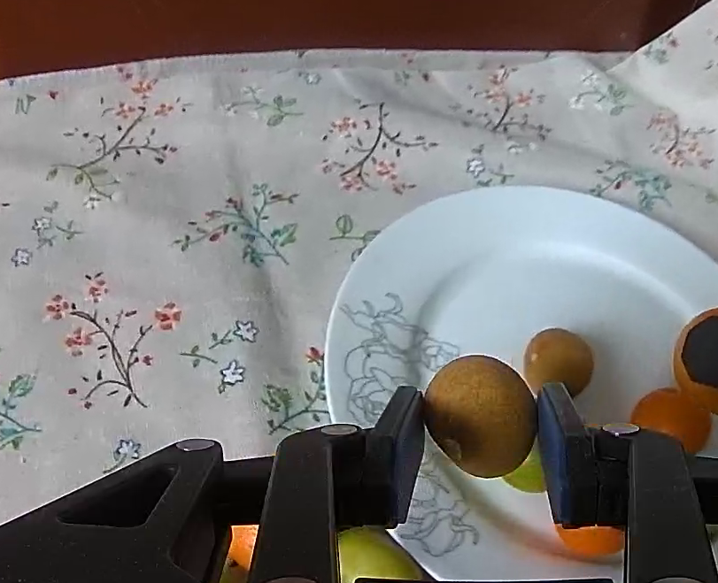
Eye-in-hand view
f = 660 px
From the camera's viewpoint, is the point at x=135, y=356 closer in than the white plate at x=528, y=252?
yes
In this picture, how far from the camera is the point at x=353, y=343?
9.1 inches or so.
Is it the case that the point at x=153, y=240 is closer to the camera than the brown kiwi at x=481, y=414?
no
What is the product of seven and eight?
The product of seven and eight is fifty-six.
I'm wondering how far the brown kiwi at x=481, y=414 is from the white plate at x=528, y=252.
roughly 5.9 inches
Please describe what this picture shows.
A black two-jawed gripper holds a round brown object above a plate containing other round objects, on a light cloth with a floral pattern.
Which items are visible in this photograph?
The photograph shows a black gripper, round brown, orange and green objects, a white plate, and a floral cloth.
